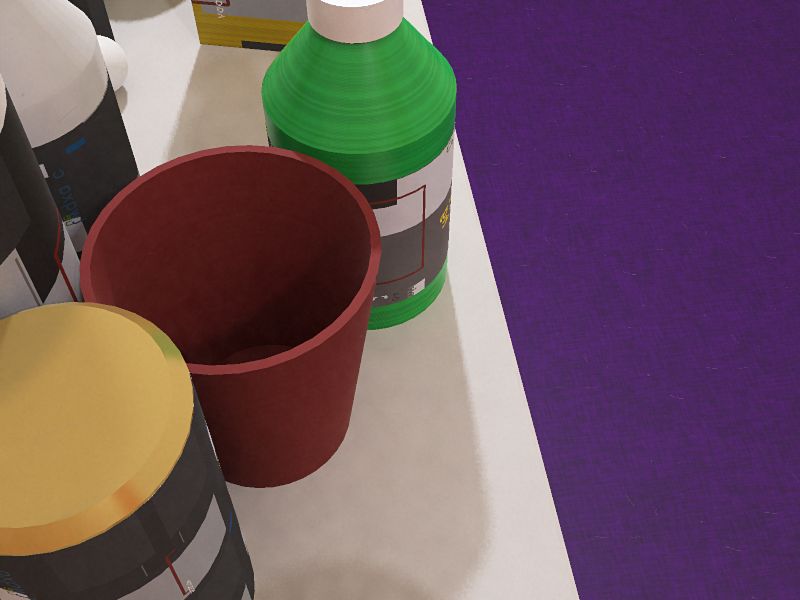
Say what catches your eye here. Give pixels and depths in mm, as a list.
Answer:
- bottle (375, 134): 301 mm

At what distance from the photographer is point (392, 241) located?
1.111ft

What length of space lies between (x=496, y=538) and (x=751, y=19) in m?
1.674

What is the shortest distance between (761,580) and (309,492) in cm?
93.9

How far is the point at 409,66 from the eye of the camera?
30.2 centimetres

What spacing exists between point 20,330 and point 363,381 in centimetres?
15.7

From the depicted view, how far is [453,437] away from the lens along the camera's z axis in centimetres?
34.9

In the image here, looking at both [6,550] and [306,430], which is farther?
[306,430]

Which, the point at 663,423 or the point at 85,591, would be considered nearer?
the point at 85,591

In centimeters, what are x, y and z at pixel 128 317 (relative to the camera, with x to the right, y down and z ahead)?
(-6.6, 0.4, 23.2)

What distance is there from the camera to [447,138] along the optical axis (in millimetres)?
323

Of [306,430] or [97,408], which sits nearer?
[97,408]

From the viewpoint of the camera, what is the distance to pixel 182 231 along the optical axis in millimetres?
319

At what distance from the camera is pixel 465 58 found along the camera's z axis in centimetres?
169.7

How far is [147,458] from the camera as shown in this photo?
0.681ft

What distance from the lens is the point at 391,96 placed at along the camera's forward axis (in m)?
0.300

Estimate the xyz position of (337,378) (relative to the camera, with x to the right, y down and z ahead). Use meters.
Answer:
(-0.019, 0.024, 0.290)

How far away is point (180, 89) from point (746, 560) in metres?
0.936
